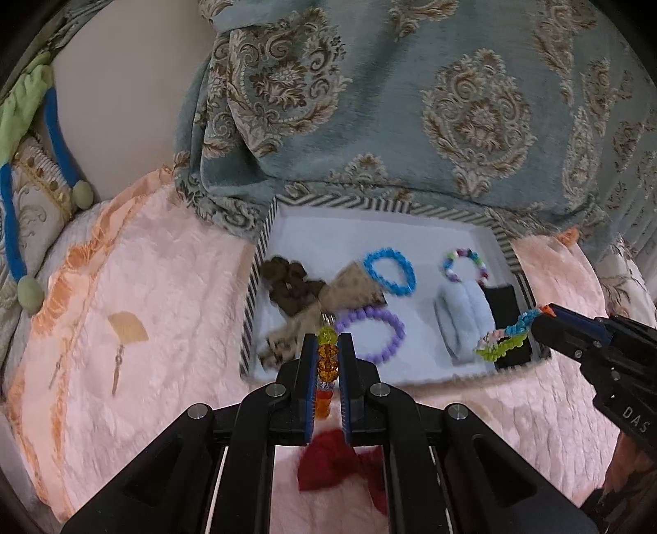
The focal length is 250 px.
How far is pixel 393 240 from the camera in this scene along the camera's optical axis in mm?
313

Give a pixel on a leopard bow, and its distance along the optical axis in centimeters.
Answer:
(329,304), 22.9 centimeters

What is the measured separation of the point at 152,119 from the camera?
0.313 m

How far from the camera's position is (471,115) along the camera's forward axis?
0.913ft

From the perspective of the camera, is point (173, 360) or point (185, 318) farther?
point (185, 318)

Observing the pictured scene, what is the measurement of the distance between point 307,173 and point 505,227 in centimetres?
32.3

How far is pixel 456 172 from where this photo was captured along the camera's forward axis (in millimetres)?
319

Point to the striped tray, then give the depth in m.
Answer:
(251, 296), 0.227 m

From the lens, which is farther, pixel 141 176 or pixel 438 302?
pixel 141 176

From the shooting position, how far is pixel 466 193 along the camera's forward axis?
336mm

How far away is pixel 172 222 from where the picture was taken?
314 mm

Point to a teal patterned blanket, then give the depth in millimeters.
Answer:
(411, 103), 277 millimeters

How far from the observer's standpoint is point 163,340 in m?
0.221

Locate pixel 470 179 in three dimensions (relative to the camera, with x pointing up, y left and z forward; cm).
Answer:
(14.8, -21.9, 32.6)

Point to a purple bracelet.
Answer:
(372, 335)

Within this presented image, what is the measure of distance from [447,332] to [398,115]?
11.22 inches

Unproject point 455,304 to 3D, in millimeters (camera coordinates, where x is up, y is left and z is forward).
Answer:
(-29, -130, 235)

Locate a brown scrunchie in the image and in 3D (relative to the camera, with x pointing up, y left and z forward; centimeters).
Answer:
[288, 284], at (-0.8, 4.0, 24.6)

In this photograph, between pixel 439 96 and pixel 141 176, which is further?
pixel 141 176

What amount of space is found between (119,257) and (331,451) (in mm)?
351

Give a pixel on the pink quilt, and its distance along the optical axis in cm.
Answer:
(156, 279), 26.0 cm

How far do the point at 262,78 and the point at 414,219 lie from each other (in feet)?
0.945

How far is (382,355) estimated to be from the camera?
22.7 centimetres
